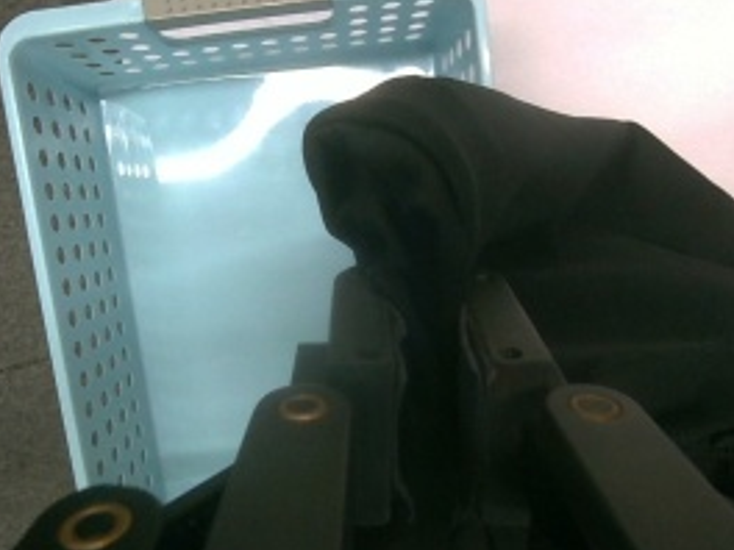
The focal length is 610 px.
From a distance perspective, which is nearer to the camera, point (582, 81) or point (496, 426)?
point (496, 426)

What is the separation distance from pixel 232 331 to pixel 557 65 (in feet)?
0.795

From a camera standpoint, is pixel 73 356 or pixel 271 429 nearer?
pixel 271 429

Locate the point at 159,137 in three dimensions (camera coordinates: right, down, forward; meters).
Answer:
(-0.116, -0.077, 0.336)

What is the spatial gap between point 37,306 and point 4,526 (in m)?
0.402

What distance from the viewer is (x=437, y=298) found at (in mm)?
99

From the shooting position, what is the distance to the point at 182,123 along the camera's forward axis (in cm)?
33.6

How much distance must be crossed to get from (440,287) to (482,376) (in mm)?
21

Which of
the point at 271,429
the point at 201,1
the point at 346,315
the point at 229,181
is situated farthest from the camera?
the point at 229,181

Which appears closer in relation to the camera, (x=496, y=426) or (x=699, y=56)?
(x=496, y=426)

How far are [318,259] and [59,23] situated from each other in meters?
0.171

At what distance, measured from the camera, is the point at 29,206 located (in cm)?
25.7

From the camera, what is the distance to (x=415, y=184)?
97 millimetres

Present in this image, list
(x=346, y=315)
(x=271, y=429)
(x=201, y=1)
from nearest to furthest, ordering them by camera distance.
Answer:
(x=271, y=429)
(x=346, y=315)
(x=201, y=1)

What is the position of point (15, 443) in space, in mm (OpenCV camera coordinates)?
(-607, 291, 1025)

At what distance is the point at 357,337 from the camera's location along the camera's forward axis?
86mm

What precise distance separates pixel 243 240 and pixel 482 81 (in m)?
0.159

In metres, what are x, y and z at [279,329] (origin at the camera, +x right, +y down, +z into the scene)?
(-0.051, 0.032, 0.351)

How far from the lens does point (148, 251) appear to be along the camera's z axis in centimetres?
34.3

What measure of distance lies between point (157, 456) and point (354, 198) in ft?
1.007

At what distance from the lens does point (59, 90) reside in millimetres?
289

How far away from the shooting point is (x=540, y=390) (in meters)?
0.079

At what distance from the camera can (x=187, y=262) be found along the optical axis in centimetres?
34.4
